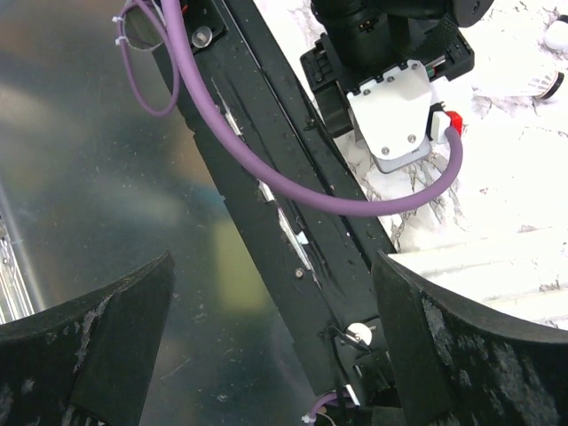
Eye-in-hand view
- Quick sanity check: is the shuttlecock at (551, 35) closer than 30 centimetres to the end effector tips? Yes or no?
- no
